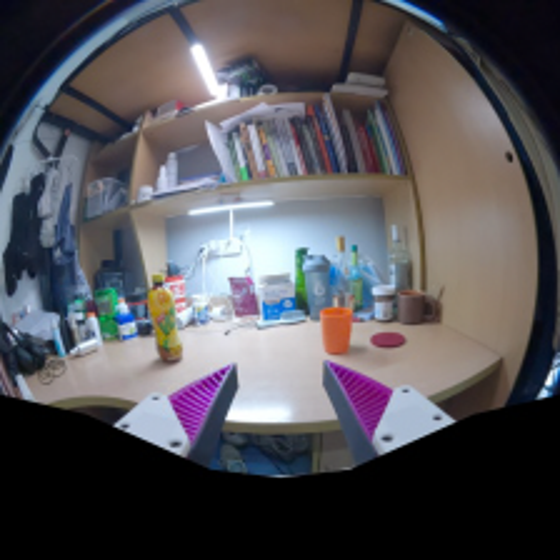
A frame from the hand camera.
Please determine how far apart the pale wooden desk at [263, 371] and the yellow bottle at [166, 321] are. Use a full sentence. Between the pale wooden desk at [263, 371] and the yellow bottle at [166, 321], the distance is 9.4 inches.
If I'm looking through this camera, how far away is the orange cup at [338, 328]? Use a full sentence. From the viewpoint of this photo, the orange cup at [338, 328] is 17.9 inches away.
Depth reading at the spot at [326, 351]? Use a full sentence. The estimated depth of the spot at [326, 351] from the camera is 19.2 inches.
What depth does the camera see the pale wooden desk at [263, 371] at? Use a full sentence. Seen from the camera, the pale wooden desk at [263, 371] lies at a depth of 16.3 inches.
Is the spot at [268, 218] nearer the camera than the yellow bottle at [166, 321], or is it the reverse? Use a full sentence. Weighing the spot at [268, 218] against the yellow bottle at [166, 321] for camera distance, the nearer is the yellow bottle at [166, 321].
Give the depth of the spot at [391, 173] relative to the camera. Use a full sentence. Judging by eye, the spot at [391, 173] is 24.0 inches from the camera.
